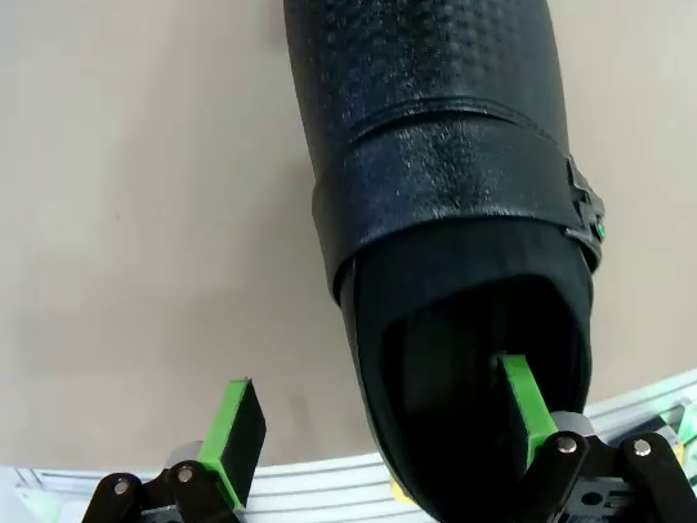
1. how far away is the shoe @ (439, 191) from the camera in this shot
0.101 meters.
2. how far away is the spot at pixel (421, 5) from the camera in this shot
0.102 meters.
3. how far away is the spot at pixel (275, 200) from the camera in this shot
0.177 meters.
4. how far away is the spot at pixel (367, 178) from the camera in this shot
0.106 meters.
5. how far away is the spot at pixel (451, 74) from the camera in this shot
0.104 meters.
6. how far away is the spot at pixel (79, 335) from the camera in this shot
0.199 meters.
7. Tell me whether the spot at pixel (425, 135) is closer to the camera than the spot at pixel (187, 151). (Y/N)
Y.
